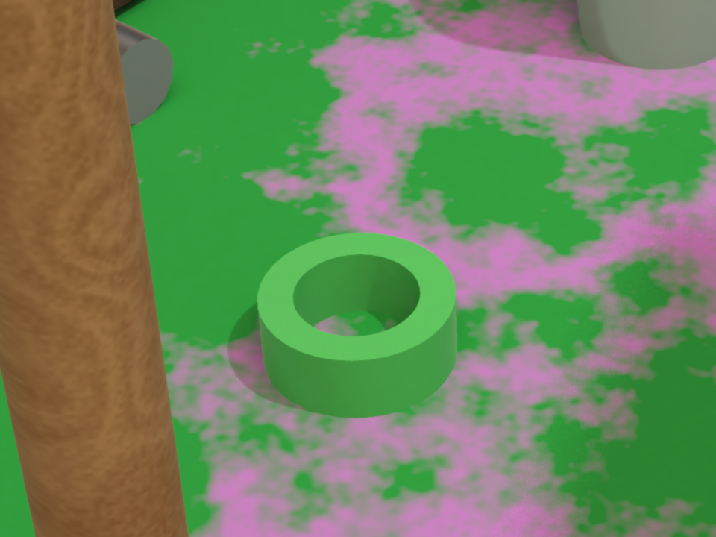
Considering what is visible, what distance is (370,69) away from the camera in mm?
629

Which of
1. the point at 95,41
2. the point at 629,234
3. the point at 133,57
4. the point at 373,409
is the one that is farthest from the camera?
the point at 133,57

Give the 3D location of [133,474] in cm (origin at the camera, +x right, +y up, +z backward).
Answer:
(-2.9, -2.7, -27.0)

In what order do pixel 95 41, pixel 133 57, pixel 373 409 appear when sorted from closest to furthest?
pixel 95 41 < pixel 373 409 < pixel 133 57

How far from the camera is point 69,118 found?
0.768ft

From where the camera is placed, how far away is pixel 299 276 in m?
0.523

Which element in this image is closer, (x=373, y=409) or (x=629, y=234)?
(x=373, y=409)

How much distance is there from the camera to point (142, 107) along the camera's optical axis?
2.003 ft

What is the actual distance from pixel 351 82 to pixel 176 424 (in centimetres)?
15.4

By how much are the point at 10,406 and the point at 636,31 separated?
1.244 feet

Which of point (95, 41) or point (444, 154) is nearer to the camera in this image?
point (95, 41)

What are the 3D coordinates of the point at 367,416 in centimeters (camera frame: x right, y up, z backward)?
(0.2, -3.7, -50.9)

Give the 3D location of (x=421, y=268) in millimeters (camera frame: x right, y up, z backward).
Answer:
(16, 0, -523)

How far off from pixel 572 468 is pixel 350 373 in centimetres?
5.8

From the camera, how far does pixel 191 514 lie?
486mm

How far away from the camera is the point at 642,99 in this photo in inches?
24.00

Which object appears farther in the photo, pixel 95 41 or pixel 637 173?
pixel 637 173

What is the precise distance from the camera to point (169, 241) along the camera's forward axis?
22.35 inches

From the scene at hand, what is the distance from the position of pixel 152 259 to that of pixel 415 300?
8.0cm

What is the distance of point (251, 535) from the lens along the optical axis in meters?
0.480

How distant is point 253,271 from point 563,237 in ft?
0.278

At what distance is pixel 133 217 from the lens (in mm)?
250

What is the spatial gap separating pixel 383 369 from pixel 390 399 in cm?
1.0
